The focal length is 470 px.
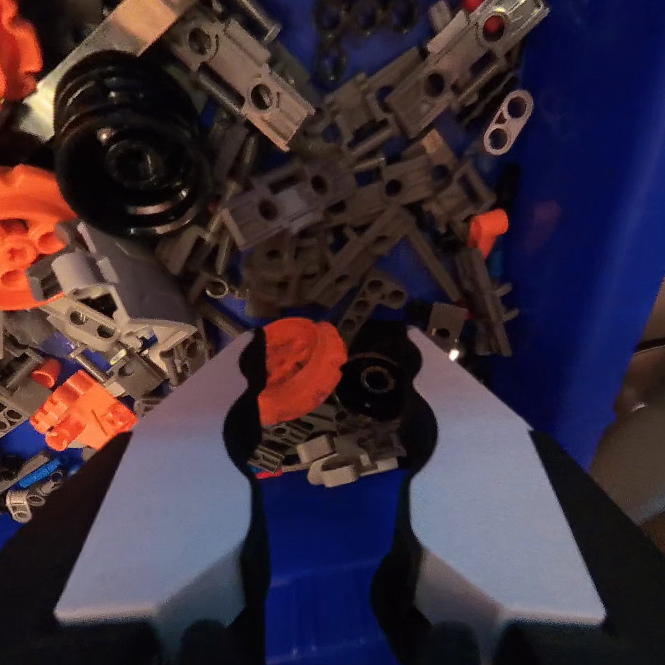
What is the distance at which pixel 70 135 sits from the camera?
91mm

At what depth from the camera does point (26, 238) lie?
0.367 ft

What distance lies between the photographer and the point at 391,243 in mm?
143

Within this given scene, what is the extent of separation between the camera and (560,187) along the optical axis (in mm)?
122

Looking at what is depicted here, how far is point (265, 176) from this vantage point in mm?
123

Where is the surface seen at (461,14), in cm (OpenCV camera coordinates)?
(2.9, -7.1, 11.5)

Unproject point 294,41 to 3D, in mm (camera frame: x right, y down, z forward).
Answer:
(-9, -67, 119)

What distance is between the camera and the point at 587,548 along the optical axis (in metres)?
0.067

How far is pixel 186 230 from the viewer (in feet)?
0.392

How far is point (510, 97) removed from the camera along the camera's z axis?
12.4cm

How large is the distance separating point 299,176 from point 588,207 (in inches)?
2.76

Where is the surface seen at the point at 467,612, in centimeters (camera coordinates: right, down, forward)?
(1.9, 3.9, 6.1)

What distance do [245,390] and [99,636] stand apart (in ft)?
0.179

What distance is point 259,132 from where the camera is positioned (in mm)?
120

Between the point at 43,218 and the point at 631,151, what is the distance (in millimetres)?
124
